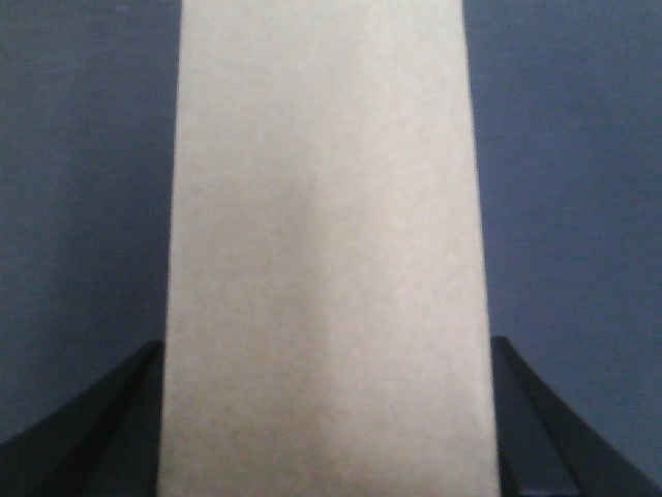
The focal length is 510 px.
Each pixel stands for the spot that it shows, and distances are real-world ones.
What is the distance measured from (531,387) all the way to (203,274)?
6.0 centimetres

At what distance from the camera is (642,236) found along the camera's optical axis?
32.7cm

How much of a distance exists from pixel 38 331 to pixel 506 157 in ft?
0.93

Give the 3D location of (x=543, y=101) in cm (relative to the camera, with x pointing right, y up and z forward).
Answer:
(14.9, 8.6, 34.6)

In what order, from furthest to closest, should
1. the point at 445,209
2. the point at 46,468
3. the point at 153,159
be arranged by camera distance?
the point at 153,159
the point at 445,209
the point at 46,468

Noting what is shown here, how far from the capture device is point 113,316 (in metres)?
0.26

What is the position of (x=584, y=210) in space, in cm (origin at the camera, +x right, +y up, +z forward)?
(16.6, 1.2, 32.5)

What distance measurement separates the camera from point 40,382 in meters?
0.24

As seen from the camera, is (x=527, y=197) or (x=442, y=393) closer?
(x=442, y=393)

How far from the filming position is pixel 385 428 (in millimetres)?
79

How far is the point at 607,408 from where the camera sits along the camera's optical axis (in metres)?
0.29

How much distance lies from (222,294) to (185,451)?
0.080 feet

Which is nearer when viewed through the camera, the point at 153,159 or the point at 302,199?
the point at 302,199

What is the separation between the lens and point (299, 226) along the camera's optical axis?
0.287 feet

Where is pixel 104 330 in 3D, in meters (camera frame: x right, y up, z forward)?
(-0.107, -0.050, 0.254)

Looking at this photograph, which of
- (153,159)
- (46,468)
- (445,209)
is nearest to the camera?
(46,468)

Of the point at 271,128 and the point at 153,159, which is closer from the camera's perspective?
the point at 271,128

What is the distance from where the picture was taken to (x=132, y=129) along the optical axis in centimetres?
28.7

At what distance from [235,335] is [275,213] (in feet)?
0.07

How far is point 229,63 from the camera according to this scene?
9.5 centimetres

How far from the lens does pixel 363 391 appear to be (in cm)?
8.0

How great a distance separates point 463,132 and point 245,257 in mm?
45

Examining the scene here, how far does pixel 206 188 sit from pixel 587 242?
29.4 cm
